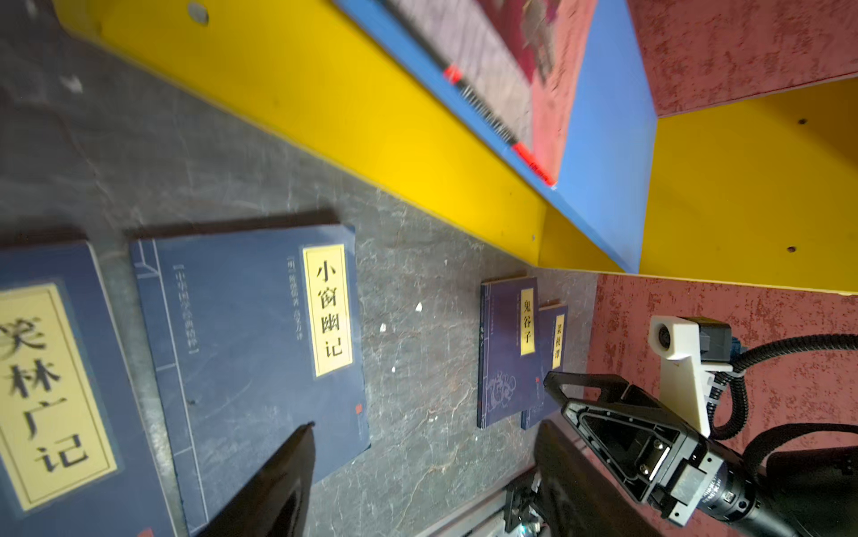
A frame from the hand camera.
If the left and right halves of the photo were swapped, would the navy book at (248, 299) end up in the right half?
yes
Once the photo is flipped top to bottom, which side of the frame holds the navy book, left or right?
left
